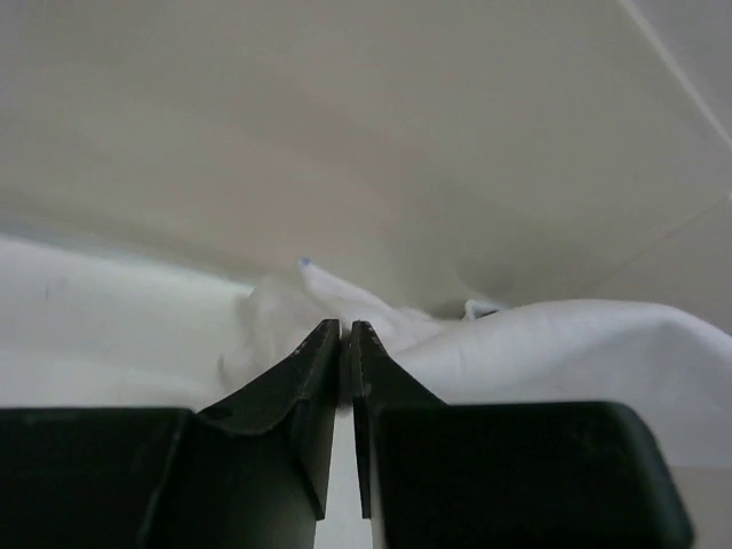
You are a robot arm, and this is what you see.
How far into the scene is the spot at pixel (x=101, y=156), counting from the camera? In centimetres, please.
Approximately 46.4 cm
Under 200 cm from the camera, the spot at pixel (x=579, y=272)? Write 1 for yes and 0 for no.
1
Depth ordering question: the spot at pixel (x=233, y=464) in front of the spot at pixel (x=681, y=199) relative to the camera? Write 1 for yes and 0 for no.
1
Please compute the straight-line distance between the spot at pixel (x=277, y=305) and the spot at pixel (x=579, y=272). In centimetres, please.
Approximately 55.9 cm
